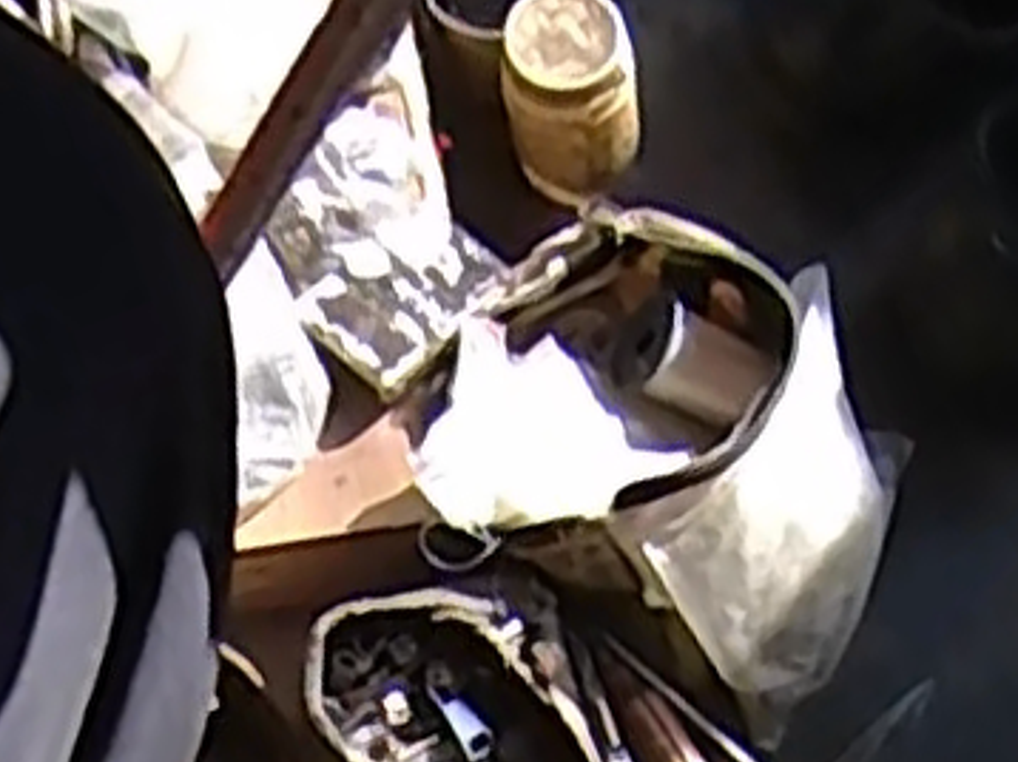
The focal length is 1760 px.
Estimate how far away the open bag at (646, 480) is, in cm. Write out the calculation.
Edge pixels: (465, 316), (868, 597)
Physical size ≈ 17.9 cm
Apparent size = √((868 - 465)² + (597 - 316)²) = 491 px
Depth = focal length · physical size / apparent size = 1760 · 17.9 / 491 = 64.2 cm
